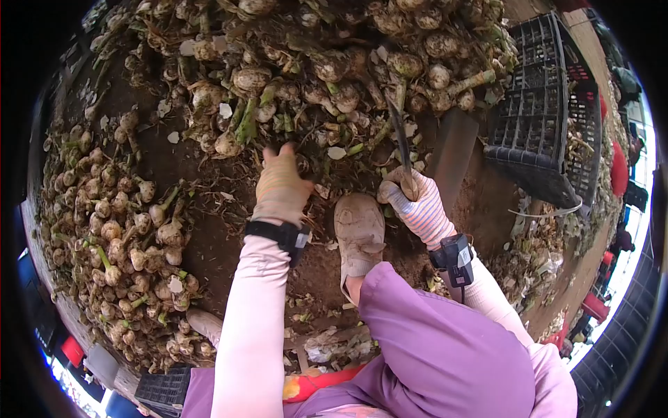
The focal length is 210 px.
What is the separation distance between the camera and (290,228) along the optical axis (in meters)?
0.267

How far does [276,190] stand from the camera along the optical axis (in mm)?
279

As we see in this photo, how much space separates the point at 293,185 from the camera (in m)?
0.287

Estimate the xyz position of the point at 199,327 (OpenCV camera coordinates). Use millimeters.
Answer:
(-356, 276, 396)

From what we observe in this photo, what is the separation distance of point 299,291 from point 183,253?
0.295 metres

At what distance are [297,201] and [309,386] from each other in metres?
0.380

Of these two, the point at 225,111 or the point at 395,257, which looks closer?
the point at 225,111

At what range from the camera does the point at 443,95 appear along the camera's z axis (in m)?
0.304

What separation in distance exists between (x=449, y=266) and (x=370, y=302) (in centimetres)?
12.3

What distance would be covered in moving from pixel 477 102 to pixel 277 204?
468mm

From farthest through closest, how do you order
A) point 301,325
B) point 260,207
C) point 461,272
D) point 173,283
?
point 301,325, point 173,283, point 260,207, point 461,272

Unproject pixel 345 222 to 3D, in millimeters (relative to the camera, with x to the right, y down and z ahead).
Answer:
(8, 8, 382)

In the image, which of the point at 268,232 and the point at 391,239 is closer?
the point at 268,232

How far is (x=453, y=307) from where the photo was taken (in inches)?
7.72

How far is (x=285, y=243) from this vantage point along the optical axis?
26.0 centimetres

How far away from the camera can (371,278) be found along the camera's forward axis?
0.288 metres

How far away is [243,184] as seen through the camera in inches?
15.07

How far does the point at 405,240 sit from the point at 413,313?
25.4 centimetres

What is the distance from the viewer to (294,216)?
27.1 cm

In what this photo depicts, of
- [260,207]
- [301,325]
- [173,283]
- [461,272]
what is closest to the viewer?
[461,272]

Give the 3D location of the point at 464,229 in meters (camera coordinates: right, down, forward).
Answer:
(0.301, 0.028, 0.458)

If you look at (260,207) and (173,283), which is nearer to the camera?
(260,207)

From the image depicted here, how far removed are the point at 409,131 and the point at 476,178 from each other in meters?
0.207
